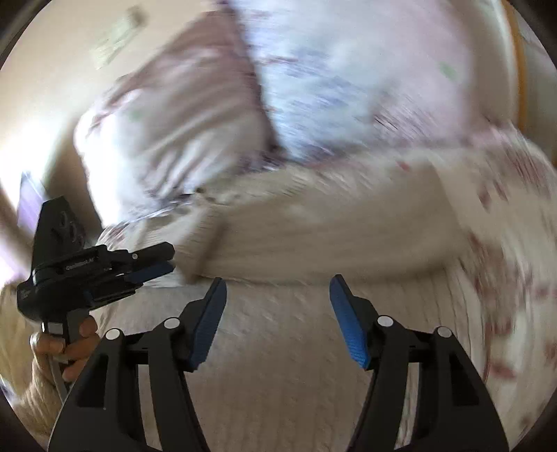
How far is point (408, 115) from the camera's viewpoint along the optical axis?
238 mm

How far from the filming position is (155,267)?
7.15 inches

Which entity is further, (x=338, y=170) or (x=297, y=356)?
(x=338, y=170)

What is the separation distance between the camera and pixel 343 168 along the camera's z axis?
31.8 centimetres

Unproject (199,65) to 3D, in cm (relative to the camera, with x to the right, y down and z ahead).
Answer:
(-12.5, -25.5, 25.4)

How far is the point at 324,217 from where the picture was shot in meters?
0.257

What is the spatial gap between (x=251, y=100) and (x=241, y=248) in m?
0.230

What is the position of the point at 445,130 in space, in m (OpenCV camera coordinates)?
(0.252, -0.145, 0.228)

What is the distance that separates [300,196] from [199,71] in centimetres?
26.0

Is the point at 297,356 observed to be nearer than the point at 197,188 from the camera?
Yes

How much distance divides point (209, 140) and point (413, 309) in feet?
1.136

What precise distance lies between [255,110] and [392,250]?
282 mm

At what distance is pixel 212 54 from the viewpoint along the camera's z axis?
249 millimetres

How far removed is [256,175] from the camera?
339 mm

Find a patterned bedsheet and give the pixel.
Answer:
[505,278]

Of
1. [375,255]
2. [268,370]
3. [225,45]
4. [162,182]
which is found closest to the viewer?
[268,370]

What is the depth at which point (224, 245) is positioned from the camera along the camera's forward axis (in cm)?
28.2

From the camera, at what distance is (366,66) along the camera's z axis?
21.3cm
